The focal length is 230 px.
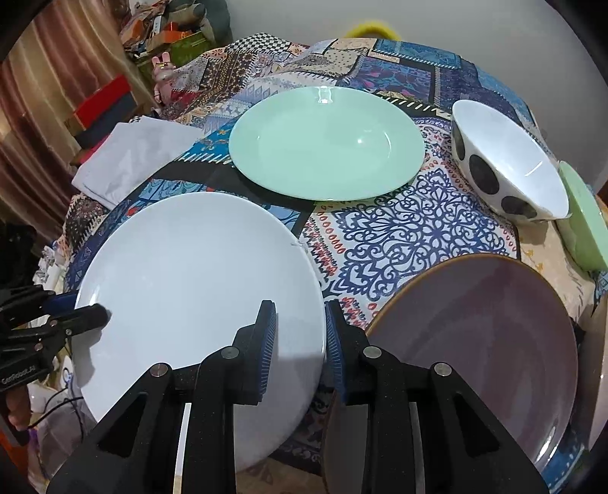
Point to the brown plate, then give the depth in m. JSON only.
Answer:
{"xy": [474, 342], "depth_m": 0.097}

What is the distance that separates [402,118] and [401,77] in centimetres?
37.0

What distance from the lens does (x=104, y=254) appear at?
0.479 ft

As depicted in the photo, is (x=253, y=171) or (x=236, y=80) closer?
(x=253, y=171)

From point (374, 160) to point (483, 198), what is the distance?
10.1cm

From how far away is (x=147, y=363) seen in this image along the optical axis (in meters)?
0.120

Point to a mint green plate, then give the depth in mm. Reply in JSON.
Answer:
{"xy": [326, 142], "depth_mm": 204}

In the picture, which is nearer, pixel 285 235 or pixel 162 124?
pixel 285 235

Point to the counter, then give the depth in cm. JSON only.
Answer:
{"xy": [399, 236], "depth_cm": 14.1}

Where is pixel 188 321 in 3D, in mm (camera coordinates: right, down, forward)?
(-69, 44, 133)

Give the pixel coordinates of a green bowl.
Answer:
[581,216]

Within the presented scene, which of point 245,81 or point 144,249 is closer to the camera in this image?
point 144,249

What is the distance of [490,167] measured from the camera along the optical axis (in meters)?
0.112

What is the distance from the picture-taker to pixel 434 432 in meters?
0.045

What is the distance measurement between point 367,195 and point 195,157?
0.589 ft

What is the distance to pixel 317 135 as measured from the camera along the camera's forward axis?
21.0 cm

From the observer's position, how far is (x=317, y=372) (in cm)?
10.2

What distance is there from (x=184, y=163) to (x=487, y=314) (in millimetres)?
292

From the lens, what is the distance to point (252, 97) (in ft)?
1.306

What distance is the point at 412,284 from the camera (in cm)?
10.9

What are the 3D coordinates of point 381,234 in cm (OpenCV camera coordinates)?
(5.5, -1.2, 14.6)
